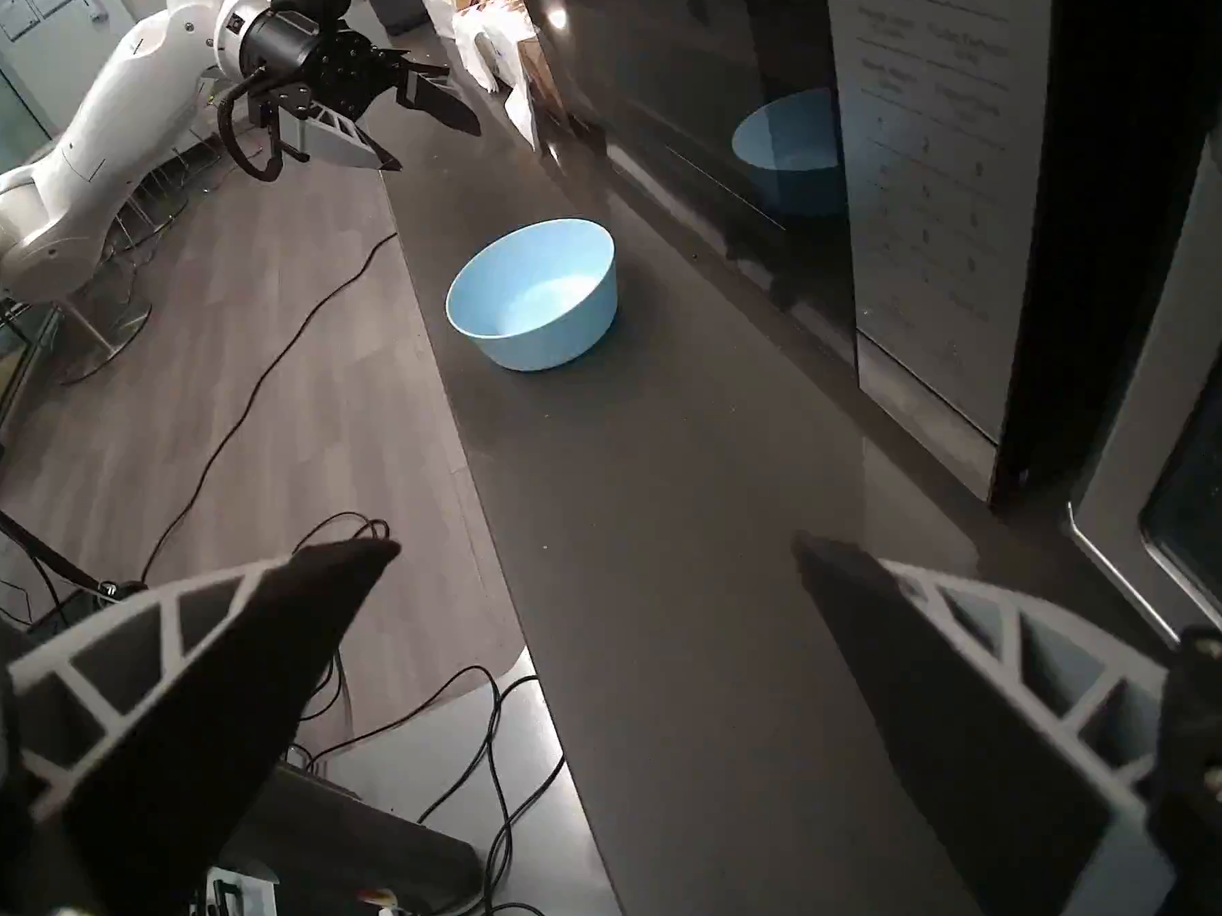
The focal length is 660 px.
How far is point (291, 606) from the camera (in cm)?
8.3
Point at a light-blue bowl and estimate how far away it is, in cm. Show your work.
Position in the image: (533, 291)
Opposite edges: (470, 339), (615, 250)
Size in the image = √((615 - 470)² + (339 - 250)²) = 170 px
Actual size ≈ 11.7 cm
Depth = focal length · actual size / size in the image = 660 · 11.7 / 170 = 45.4 cm
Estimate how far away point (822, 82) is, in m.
0.228
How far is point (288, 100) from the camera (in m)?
0.416
